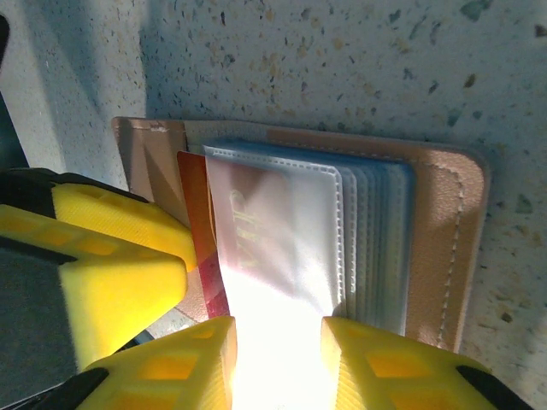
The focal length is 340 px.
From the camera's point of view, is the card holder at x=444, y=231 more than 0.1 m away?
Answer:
Nope.
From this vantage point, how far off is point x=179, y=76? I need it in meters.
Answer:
Depth: 0.131 m.
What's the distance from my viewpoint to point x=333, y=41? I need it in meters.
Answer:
0.078 m, roughly.
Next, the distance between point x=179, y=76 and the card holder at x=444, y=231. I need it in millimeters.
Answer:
Roughly 111 mm.
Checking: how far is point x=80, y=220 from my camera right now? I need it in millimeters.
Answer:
Somewhere near 136 mm.
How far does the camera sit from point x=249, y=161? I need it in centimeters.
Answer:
Depth: 9.3 cm.
